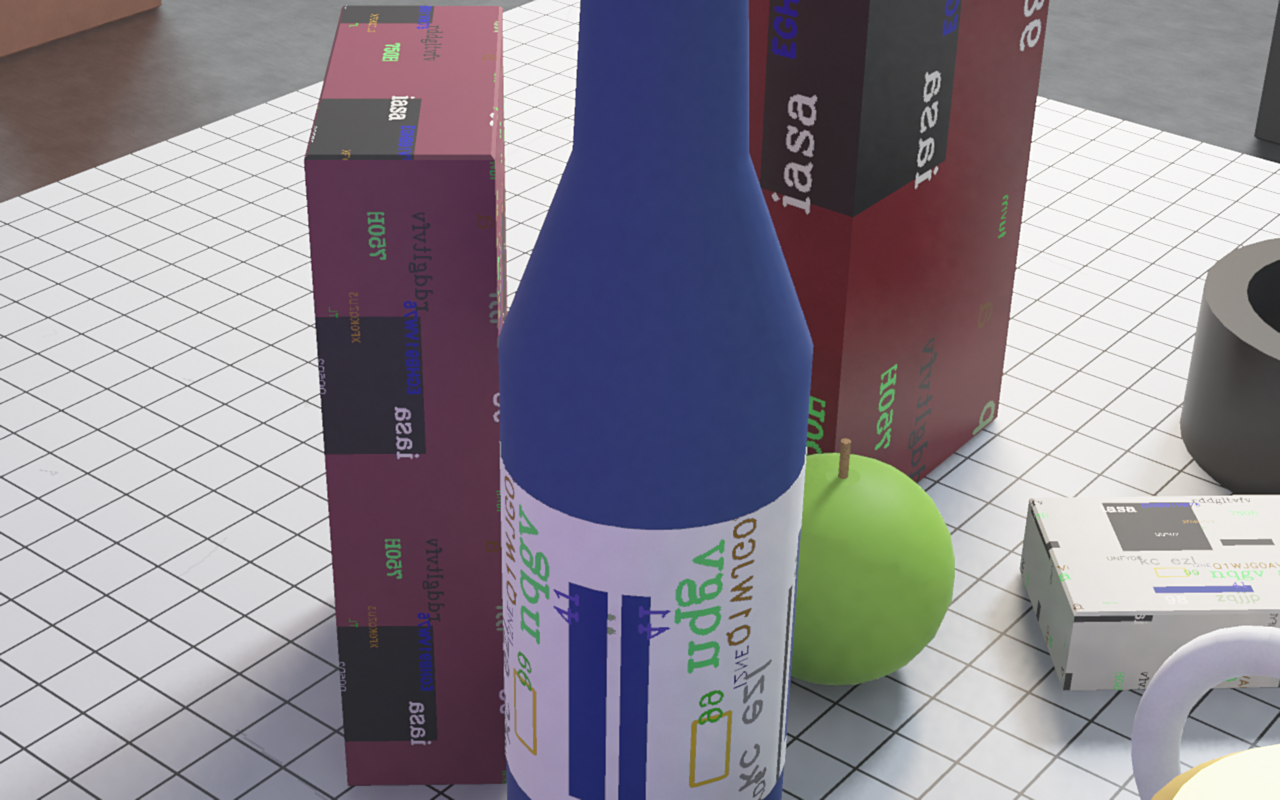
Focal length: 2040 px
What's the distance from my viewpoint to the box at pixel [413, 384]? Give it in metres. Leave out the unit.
0.428

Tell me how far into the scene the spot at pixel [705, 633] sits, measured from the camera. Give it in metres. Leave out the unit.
0.387

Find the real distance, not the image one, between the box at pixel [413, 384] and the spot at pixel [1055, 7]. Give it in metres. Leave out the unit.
2.934

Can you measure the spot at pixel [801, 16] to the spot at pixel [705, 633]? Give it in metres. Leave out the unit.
0.181

